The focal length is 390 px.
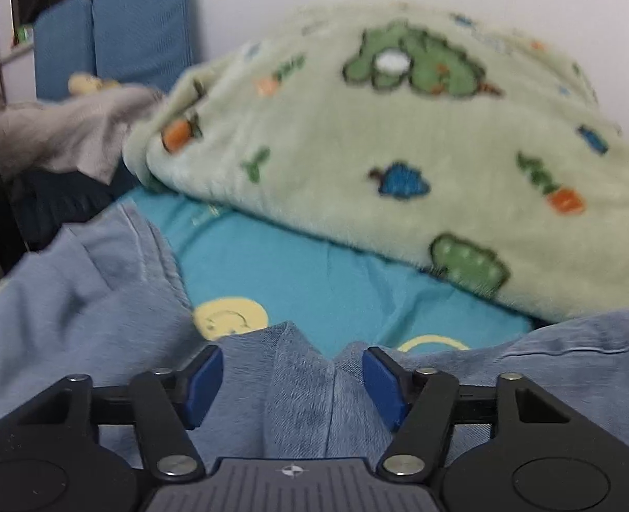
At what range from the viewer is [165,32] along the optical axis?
0.869 m

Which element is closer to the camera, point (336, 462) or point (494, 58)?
point (336, 462)

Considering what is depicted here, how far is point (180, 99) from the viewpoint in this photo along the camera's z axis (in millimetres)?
497

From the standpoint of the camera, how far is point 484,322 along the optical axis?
0.275 m

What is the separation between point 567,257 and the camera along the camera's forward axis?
10.78 inches

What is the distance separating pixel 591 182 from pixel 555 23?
26.71 inches

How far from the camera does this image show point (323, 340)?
10.23 inches

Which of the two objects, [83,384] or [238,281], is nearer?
[83,384]

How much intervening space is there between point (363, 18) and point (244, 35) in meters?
0.549

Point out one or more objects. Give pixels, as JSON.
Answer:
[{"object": "garment", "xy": [303, 388]}]

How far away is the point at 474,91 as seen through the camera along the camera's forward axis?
1.260ft

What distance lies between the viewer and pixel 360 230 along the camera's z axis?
0.340 meters

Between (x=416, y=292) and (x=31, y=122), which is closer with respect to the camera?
(x=416, y=292)

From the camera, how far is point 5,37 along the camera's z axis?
1.119 meters

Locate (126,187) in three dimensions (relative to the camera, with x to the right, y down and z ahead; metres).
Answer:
(-0.404, -0.151, 0.759)

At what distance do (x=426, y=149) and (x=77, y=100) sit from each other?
2.513ft

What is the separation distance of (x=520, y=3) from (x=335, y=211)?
80.6cm

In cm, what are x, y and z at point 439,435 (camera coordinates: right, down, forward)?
(2.4, 3.4, 6.6)
